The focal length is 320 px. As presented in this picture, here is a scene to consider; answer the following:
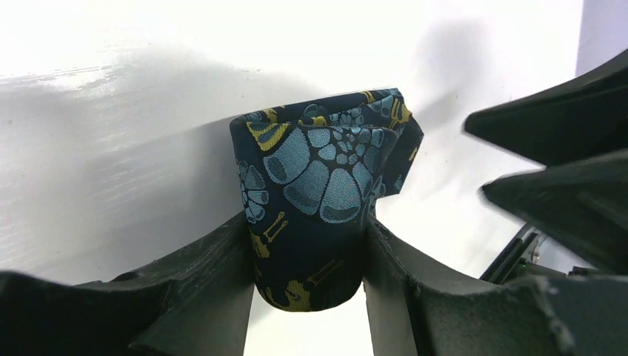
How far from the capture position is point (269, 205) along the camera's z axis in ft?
0.361

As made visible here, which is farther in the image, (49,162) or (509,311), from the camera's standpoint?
(49,162)

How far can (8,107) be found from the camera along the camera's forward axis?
0.346 feet

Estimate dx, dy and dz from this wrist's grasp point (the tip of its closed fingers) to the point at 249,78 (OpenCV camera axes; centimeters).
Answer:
(-3.0, -6.8, 1.1)

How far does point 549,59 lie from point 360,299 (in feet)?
1.465

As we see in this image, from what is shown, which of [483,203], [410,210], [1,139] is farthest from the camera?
[483,203]

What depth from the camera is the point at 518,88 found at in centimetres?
39.7

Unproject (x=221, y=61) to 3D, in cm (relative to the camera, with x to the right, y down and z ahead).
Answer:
(-4.5, -5.6, 14.9)

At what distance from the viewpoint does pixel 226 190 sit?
0.534ft

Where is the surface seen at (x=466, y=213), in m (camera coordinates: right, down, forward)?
(0.165, 0.036, 0.355)

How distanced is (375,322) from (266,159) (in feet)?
0.208

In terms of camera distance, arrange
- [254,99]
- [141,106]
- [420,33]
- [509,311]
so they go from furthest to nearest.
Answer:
[420,33], [254,99], [141,106], [509,311]

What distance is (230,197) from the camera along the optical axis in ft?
0.540

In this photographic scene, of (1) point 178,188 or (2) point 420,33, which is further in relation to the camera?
(2) point 420,33

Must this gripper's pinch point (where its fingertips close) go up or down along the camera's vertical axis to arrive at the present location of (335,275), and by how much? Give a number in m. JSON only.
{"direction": "down", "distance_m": 0.018}

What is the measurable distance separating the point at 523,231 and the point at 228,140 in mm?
511

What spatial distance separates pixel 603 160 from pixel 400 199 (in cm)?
14.4

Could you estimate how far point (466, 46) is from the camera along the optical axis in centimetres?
29.6

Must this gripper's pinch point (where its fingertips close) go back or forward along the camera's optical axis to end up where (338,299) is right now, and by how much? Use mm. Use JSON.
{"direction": "back", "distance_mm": 26}

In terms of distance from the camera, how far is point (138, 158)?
5.26 inches

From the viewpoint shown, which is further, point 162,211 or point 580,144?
point 580,144

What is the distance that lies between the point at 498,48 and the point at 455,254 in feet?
0.745

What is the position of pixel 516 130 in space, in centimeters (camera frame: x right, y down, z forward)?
(12.9, -3.4, 20.7)

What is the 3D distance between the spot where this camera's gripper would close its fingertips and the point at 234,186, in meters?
0.044

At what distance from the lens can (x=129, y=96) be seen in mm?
128

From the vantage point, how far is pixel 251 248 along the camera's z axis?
0.125 meters

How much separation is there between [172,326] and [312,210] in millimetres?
56
